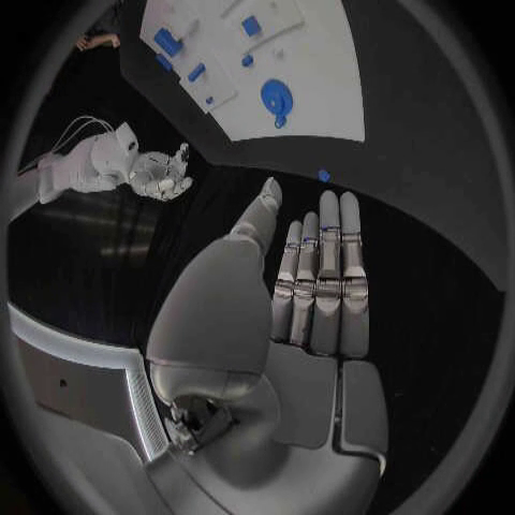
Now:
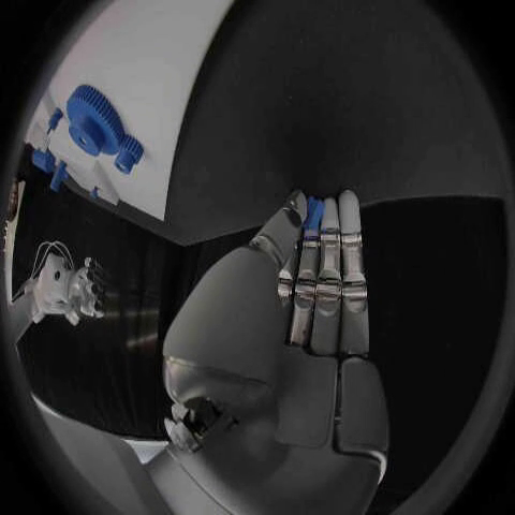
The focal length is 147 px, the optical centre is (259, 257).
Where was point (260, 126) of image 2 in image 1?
[336, 155]
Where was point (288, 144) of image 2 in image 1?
[340, 165]
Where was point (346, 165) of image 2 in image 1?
[354, 181]
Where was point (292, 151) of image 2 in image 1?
[340, 167]
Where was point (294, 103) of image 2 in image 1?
[349, 159]
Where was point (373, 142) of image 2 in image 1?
[364, 180]
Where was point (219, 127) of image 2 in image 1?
[324, 145]
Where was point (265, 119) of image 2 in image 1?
[339, 156]
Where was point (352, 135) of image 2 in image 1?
[359, 175]
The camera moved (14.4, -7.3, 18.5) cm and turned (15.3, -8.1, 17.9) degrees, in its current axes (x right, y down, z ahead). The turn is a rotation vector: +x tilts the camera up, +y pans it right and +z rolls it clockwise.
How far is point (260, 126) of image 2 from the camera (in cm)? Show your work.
Match in image 1: (336, 155)
Lens distortion: too large to triangulate
Estimated depth ≈ 8.2 cm
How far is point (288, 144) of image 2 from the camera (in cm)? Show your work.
Match in image 1: (340, 165)
Lens distortion: too large to triangulate
Estimated depth ≈ 9.1 cm
